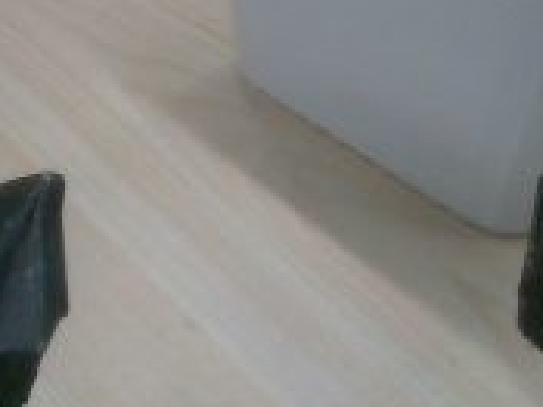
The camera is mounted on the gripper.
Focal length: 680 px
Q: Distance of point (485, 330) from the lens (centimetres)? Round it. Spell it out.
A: Twenty-one centimetres.
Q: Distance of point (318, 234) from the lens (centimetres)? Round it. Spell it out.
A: Twenty-three centimetres.
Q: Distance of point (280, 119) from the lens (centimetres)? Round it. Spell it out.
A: Twenty-seven centimetres.
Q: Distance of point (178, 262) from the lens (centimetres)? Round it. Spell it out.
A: Twenty-three centimetres.
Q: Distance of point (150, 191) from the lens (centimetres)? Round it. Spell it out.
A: Twenty-five centimetres.
